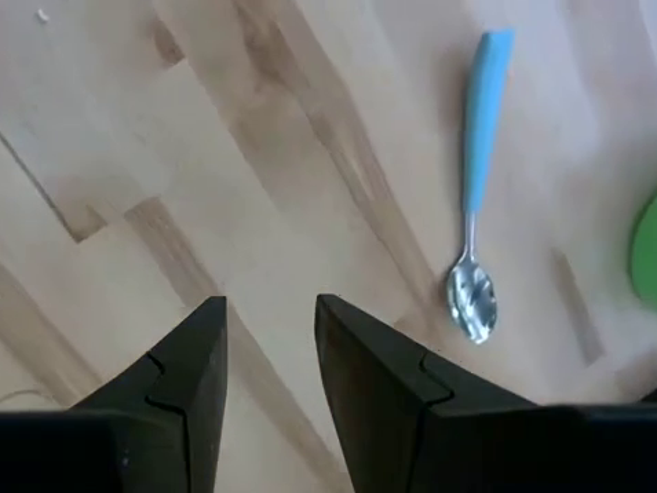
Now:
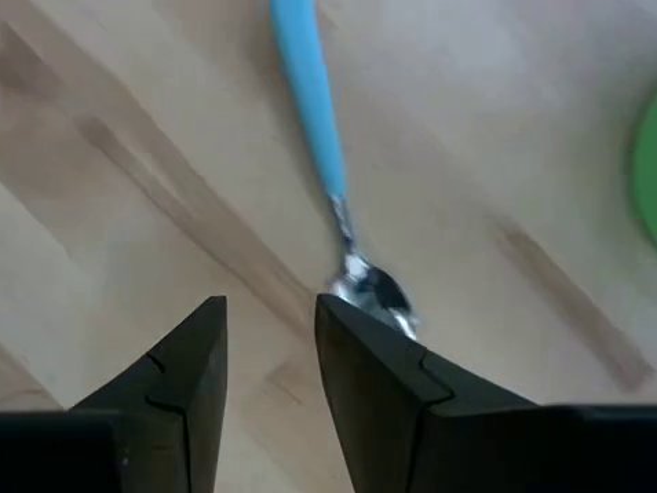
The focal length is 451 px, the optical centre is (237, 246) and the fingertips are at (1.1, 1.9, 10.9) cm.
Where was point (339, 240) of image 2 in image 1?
[461, 240]
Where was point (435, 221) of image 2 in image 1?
[521, 240]
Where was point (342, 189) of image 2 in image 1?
[477, 206]
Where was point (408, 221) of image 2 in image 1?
[506, 236]
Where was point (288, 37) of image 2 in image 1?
[479, 91]
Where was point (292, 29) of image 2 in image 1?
[484, 86]
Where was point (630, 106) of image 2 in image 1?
[649, 189]
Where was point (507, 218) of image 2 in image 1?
[559, 248]
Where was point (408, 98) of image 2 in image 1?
[530, 151]
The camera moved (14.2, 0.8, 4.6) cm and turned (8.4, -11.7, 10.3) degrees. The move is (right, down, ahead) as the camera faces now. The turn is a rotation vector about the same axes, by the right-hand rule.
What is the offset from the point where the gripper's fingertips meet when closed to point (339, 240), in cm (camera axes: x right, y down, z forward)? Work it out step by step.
Match in image 1: (461, 240)
Lens distortion: small
With the camera's turn undone = (461, 240) rotated by (-8.4, 11.7, -10.3) degrees = (592, 255)
Parallax in x = 592 - 339 = 253 px
Pixels from centre = 592 - 237 = 355 px
Depth = (focal length · move right - pixels from centre · move ahead) / parallax = (451 · 14.2 - 355 · 4.6) / 253 = (6404.2 - 1633) / 253 = 4771.2 / 253 = 18.9 cm
Right of the camera = (x - centre x) · depth / focal length = (339 - 237) · 18.9 / 451 = 4.3 cm
Down from the camera = (y - centre y) · depth / focal length = (240 - 246) · 18.9 / 451 = -0.3 cm
From the fingertips = (right, down, depth) - fingertips = (4.3, -0.3, 18.9) - (1.1, 1.9, 10.9) = (3.2, -2.2, 8.0) cm
If I closed now, would that point be between the fingertips? no
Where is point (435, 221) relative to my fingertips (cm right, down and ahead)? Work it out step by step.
Match in image 1: (521, 240)
Lens distortion: small
With the camera's turn undone = (521, 240) rotated by (-8.4, 11.7, -10.3) degrees = (670, 242)
Parallax in x = 670 - 435 = 235 px
Pixels from centre = 670 - 237 = 433 px
Depth = (focal length · move right - pixels from centre · move ahead) / parallax = (451 · 14.2 - 433 · 4.6) / 235 = (6404.2 - 1991.8) / 235 = 4412.4 / 235 = 18.8 cm
Right of the camera = (x - centre x) · depth / focal length = (435 - 237) · 18.8 / 451 = 8.3 cm
Down from the camera = (y - centre y) · depth / focal length = (221 - 246) · 18.8 / 451 = -1.0 cm
From the fingertips = (right, down, depth) - fingertips = (8.3, -1.0, 18.8) - (1.1, 1.9, 10.9) = (7.2, -2.9, 7.9) cm
If I closed now, would that point be between the fingertips? no
